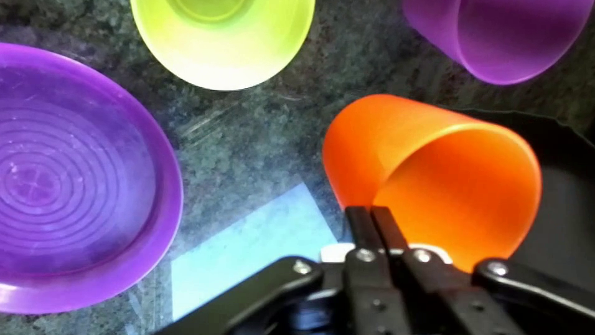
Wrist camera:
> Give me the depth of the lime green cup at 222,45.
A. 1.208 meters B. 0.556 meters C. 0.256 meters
C
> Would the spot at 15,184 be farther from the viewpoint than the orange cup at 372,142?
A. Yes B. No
A
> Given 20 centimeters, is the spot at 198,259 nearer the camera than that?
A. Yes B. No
B
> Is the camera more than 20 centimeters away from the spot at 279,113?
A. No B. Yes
B
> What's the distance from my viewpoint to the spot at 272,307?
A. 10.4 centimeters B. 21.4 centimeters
A
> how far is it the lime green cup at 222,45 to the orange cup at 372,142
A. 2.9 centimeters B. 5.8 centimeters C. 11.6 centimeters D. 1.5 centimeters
C
